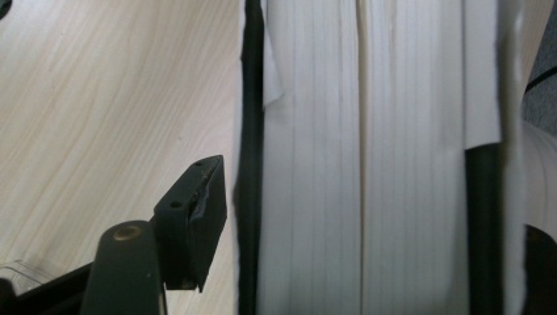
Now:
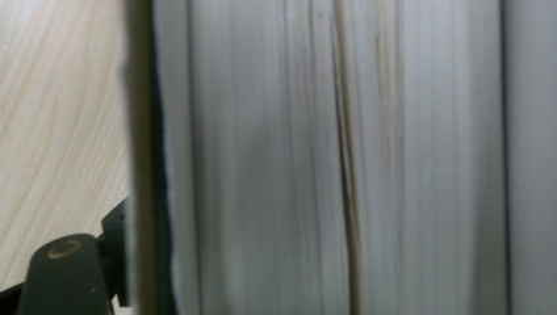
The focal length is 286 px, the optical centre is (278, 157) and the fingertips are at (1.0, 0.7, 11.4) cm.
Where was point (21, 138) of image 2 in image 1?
[64, 114]
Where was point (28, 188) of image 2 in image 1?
[64, 158]
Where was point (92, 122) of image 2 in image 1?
[127, 103]
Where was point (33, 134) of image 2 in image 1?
[75, 111]
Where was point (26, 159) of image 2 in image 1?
[66, 132]
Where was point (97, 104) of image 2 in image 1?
[133, 87]
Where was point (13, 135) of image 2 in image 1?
[58, 111]
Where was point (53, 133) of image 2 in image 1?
[91, 110]
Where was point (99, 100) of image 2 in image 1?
[134, 84]
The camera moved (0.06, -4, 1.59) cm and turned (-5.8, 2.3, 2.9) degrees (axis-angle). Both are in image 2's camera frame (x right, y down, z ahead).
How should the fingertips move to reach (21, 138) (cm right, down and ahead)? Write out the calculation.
In image 1: (64, 114)
Lens distortion: small
With the camera's turn undone = (64, 114) rotated by (5.8, -2.3, -2.9) degrees = (38, 94)
Disparity in y = 94 - 138 = -44 px
Pixels from centre = 94 - 157 = -63 px
Depth = (focal length * move down - pixels from centre * move ahead) / disparity = (286 * (-4) - (-63) * 1.59) / (-44) = (-1144 - (-100.17)) / (-44) = -1043.83 / (-44) = 23.7 cm
Right of the camera: about -21.6 cm
Down from the camera: about -1.6 cm
From the fingertips = (right, down, depth) - fingertips = (-21.6, -1.6, 23.7) - (1.0, 0.7, 11.4) = (-22.6, -2.3, 12.3) cm
Between the fingers? no
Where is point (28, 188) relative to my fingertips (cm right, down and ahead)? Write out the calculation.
In image 1: (64, 158)
Lens distortion: small
With the camera's turn undone = (64, 158) rotated by (5.8, -2.3, -2.9) degrees = (44, 140)
Disparity in y = 140 - 188 = -48 px
Pixels from centre = 140 - 157 = -17 px
Depth = (focal length * move down - pixels from centre * move ahead) / disparity = (286 * (-4) - (-17) * 1.59) / (-48) = (-1144 - (-27.03)) / (-48) = -1116.97 / (-48) = 23.3 cm
Right of the camera: about -20.7 cm
Down from the camera: about 2.5 cm
From the fingertips = (right, down, depth) - fingertips = (-20.7, 2.5, 23.3) - (1.0, 0.7, 11.4) = (-21.7, 1.8, 11.9) cm
Between the fingers? no
